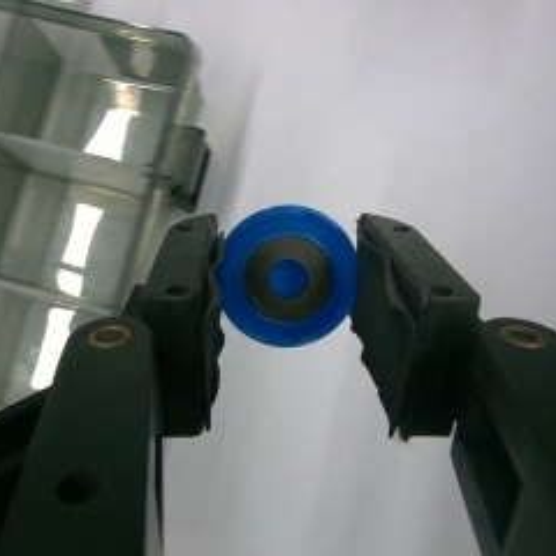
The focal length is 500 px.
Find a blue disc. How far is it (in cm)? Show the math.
Position in the image: (286, 274)
Edge pixels: (287, 207), (287, 346)
Span in pixels = 346 - 207 = 139 px
Physical span ≈ 2.7 cm
Depth = focal length × physical span / span in pixels = 500 × 2.7 / 139 = 9.7 cm
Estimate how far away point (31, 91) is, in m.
0.198
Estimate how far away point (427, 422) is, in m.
0.082
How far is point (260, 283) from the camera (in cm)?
9.6
